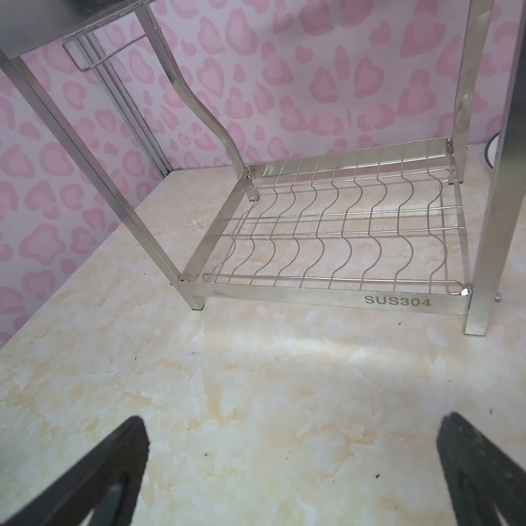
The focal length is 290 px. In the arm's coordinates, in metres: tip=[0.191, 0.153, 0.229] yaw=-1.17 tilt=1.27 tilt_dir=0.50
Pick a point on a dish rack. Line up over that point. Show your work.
Dish rack: at (335, 229)
Spot straight below the gripper: (370, 523)
Gap right in the picture ≈ 0.015 m, ignoring height (the point only appears left of the landing spot because of the viewpoint)
Gap up in the picture ≈ 0.356 m
Picture right, in the arm's axes = (cos(yaw), sin(yaw)) = (cos(-1.17), sin(-1.17)) = (0.390, -0.921)
Picture up, in the arm's axes = (-sin(yaw), cos(yaw)) = (0.921, 0.390)
Move = gap right × picture right + gap up × picture up = 0.015 × (0.390, -0.921) + 0.356 × (0.921, 0.390) = (0.334, 0.125) m
Goal = tip + move = (0.191, 0.153) + (0.334, 0.125) = (0.525, 0.278) m
Distance to move = √(0.334² + 0.125²) = 0.357 m
Lined up before moving (within 0.02 m)? 0.357 ≥ 0.02, so no
